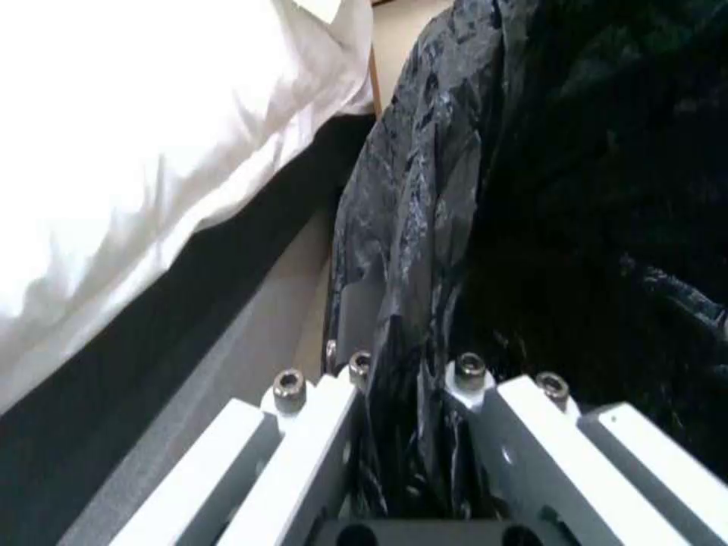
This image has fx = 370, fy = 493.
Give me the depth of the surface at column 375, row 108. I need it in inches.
28.4

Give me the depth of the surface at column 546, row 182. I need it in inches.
7.0

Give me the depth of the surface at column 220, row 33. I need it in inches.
14.8

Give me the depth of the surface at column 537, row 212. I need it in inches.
7.3

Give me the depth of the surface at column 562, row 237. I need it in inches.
7.5

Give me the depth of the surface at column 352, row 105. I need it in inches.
26.7

